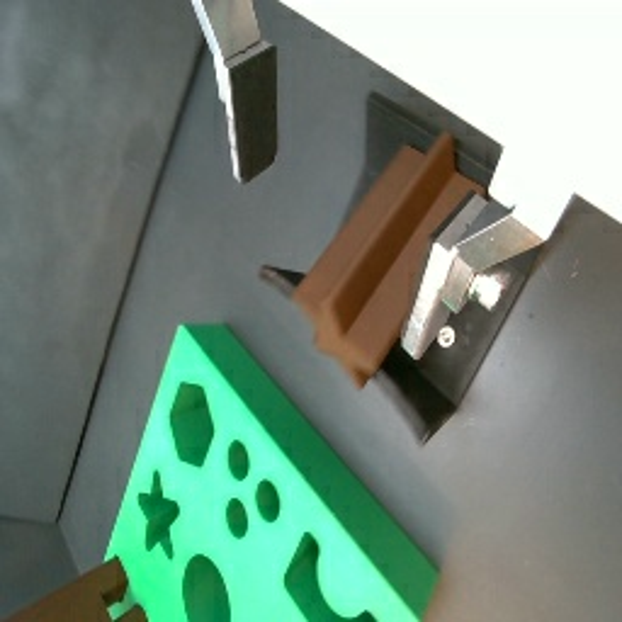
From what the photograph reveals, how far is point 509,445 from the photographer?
226mm

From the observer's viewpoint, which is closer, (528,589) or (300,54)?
(528,589)

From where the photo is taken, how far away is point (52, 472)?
477 millimetres

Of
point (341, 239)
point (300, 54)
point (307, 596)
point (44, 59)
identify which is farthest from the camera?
point (44, 59)

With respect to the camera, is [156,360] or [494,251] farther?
[156,360]

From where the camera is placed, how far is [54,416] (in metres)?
0.45

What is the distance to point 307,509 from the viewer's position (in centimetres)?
24.2

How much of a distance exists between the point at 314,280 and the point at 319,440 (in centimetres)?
12.4

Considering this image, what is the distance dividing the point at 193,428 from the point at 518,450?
0.25 metres

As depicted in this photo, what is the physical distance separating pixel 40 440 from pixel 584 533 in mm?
539

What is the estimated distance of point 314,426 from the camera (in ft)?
0.97

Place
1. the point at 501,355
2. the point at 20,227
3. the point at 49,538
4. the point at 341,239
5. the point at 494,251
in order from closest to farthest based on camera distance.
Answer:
the point at 494,251 < the point at 341,239 < the point at 501,355 < the point at 20,227 < the point at 49,538

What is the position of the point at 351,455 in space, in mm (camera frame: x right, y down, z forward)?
(35, 78, 280)

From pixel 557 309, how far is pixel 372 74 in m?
0.17

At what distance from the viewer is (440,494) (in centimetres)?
24.6

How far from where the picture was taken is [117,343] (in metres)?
0.44

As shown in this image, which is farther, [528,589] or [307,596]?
[307,596]

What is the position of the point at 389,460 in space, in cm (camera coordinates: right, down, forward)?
(6.0, 7.7, 26.5)

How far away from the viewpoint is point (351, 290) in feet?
0.58

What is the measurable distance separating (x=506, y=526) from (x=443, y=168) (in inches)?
6.38

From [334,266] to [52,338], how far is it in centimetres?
37.7

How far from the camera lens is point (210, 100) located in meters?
0.36

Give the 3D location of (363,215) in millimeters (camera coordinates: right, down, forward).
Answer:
(33, -41, 210)
